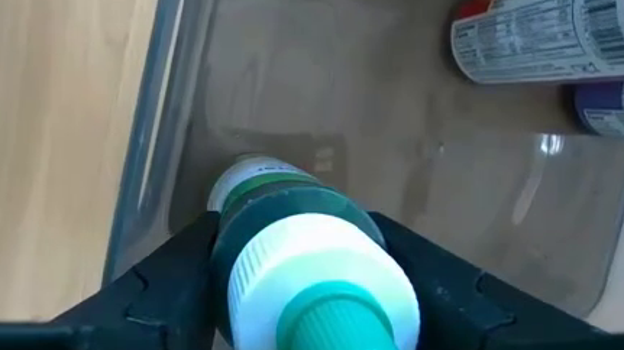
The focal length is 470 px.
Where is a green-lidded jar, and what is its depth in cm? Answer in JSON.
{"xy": [320, 313], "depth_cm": 6.0}
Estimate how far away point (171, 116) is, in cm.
14.9
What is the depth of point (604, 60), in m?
0.113
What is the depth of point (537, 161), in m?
0.170
